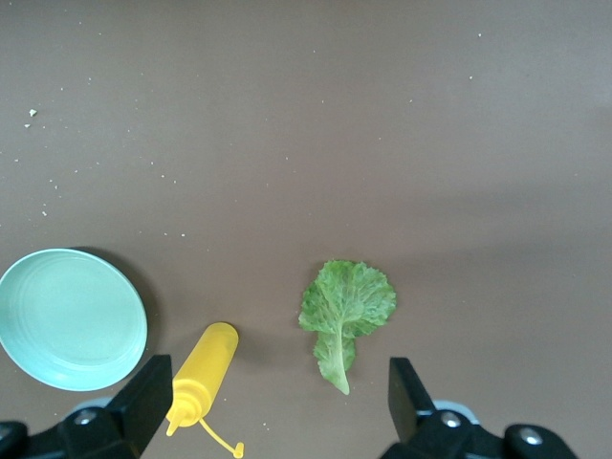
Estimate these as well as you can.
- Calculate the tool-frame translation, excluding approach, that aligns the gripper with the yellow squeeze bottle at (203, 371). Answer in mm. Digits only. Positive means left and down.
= (96, 109)
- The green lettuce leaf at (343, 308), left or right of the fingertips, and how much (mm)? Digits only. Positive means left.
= -58
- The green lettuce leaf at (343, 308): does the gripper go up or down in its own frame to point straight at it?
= down
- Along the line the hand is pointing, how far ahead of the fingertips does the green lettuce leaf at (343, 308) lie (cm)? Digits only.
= 29.5
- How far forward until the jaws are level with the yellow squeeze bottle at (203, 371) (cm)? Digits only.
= 20.5
